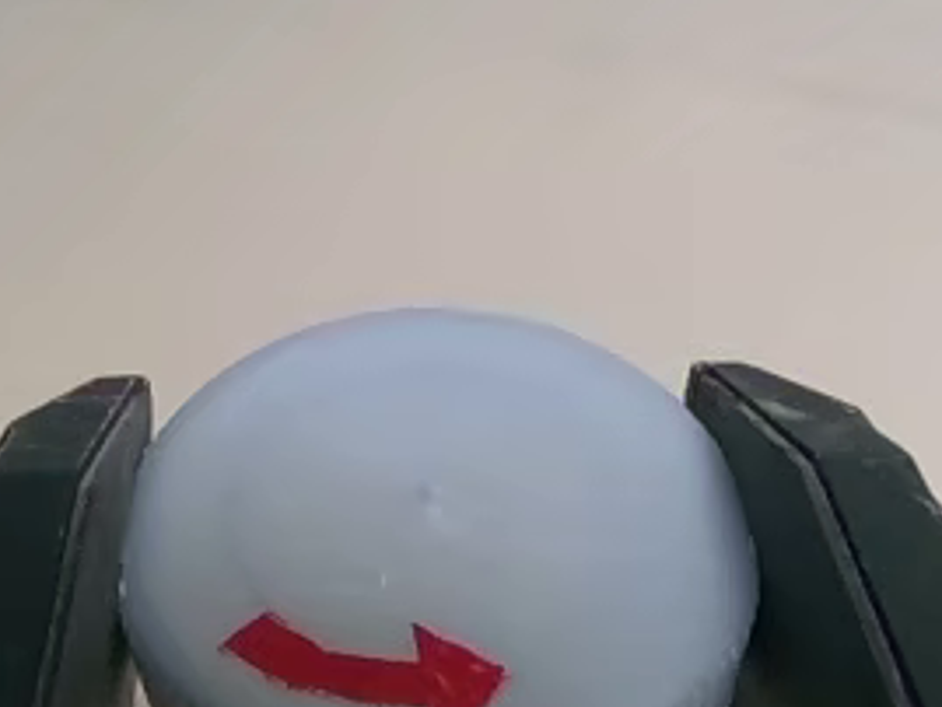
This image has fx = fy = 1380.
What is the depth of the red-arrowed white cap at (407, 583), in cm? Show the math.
Actual size: about 4.6 cm
Endpoints: (128, 549), (746, 626)
Size in the image = sqrt((746 - 128)^2 + (626 - 549)^2) = 623 px
Distance from the camera = focal length * actual size / size in the image = 1380 * 4.6 / 623 = 10.2 cm
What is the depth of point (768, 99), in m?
0.479
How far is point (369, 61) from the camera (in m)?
0.566
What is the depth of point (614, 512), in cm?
10.2
